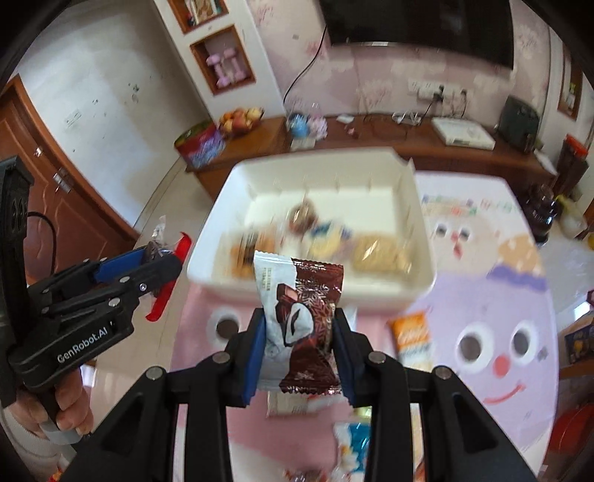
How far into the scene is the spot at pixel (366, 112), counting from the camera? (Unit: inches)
44.3 in
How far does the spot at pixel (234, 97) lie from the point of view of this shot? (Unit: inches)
40.9 in
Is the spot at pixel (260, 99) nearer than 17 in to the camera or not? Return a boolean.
false
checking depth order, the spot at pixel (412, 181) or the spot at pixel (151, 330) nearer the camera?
the spot at pixel (412, 181)
